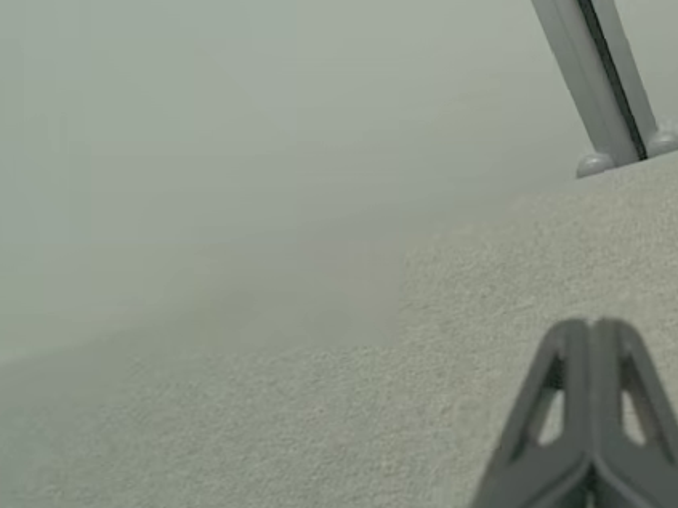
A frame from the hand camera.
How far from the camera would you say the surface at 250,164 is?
87.3 centimeters
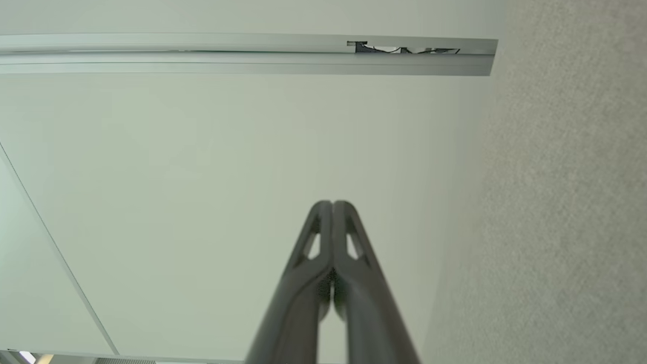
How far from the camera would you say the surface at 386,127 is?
72.9 centimeters
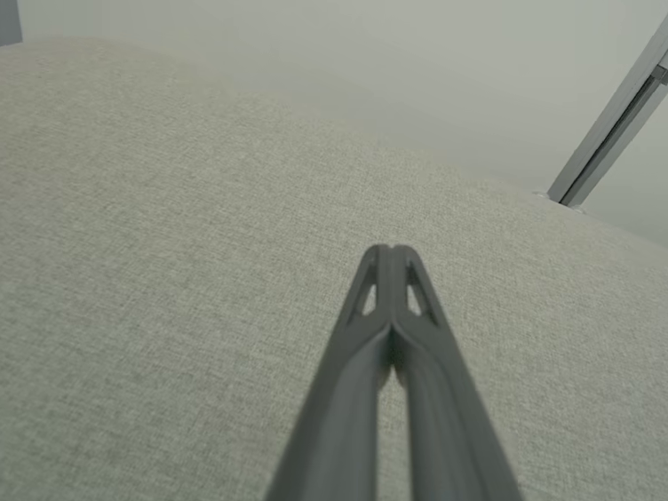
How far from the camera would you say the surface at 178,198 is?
28.0 centimeters
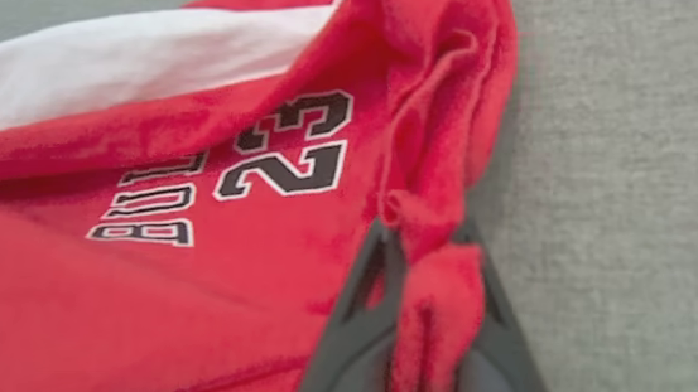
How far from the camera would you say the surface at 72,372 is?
11.9 centimeters
